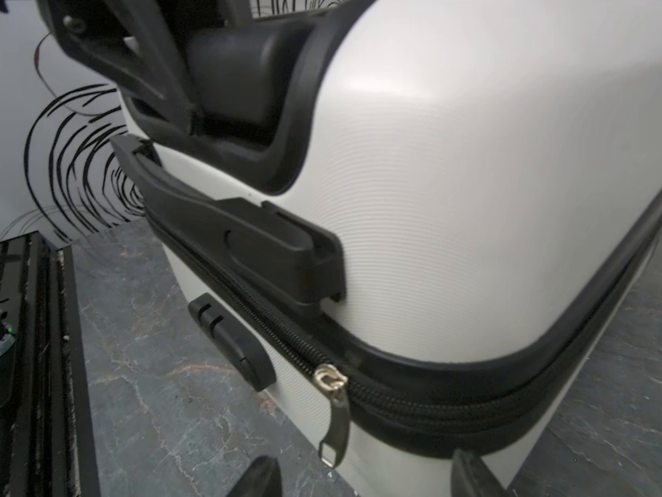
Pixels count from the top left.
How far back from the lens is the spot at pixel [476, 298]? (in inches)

It's roughly 3.8 inches from the lens.

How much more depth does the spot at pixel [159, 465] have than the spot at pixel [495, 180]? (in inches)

The spot at pixel [159, 465] is 7.3 inches farther back.

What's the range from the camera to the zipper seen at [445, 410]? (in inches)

Roughly 4.3 inches from the viewpoint.

